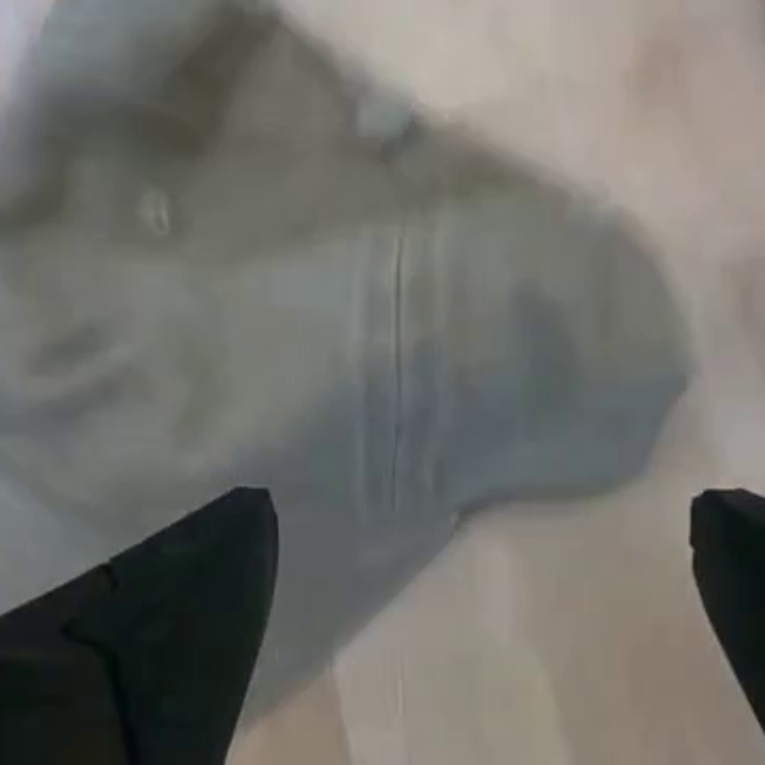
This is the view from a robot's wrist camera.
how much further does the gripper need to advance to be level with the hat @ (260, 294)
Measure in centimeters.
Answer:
4 cm
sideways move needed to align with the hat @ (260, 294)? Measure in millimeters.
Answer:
Left 41 mm
